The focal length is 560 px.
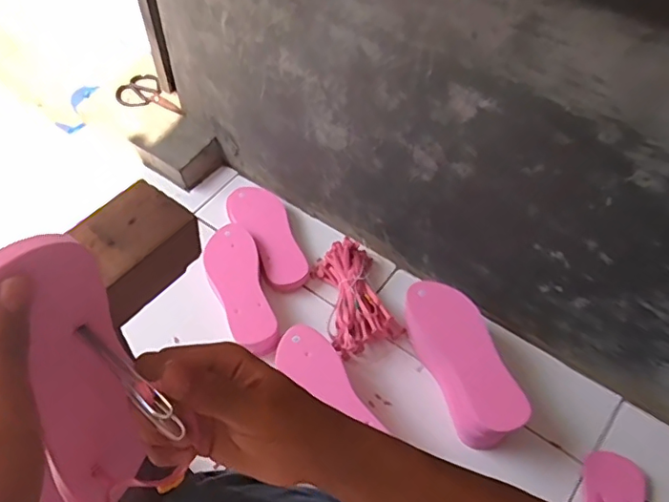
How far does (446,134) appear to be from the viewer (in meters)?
0.759

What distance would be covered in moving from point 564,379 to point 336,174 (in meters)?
0.477

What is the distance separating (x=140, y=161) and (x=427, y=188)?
642 mm

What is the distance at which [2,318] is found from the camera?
0.222m

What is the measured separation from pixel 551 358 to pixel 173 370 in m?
0.743

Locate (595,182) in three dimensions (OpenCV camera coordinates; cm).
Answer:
(29.4, -7.7, 66.4)

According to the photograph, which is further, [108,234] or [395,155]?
[395,155]

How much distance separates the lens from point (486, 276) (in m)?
0.876

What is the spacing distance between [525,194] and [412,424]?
0.366 metres

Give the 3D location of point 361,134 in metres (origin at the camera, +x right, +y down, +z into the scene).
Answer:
(0.039, -0.177, 0.854)

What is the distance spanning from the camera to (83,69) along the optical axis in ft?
4.911

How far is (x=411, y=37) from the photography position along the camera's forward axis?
0.696 meters

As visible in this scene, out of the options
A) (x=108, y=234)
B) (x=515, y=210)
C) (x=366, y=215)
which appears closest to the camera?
(x=108, y=234)

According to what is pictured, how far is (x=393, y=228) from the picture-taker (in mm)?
942

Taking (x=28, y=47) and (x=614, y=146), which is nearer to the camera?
(x=614, y=146)

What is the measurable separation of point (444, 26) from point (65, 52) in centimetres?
126.5

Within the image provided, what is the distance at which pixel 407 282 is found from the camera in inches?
38.17

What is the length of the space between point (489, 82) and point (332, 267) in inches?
16.23

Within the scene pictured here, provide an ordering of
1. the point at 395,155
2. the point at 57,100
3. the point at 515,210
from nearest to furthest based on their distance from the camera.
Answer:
the point at 515,210 < the point at 395,155 < the point at 57,100

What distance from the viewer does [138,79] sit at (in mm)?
1206

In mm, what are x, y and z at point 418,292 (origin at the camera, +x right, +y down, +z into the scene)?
(125, 63, 856)

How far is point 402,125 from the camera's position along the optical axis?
79.6 centimetres

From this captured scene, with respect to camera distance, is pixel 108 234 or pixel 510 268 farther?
pixel 510 268
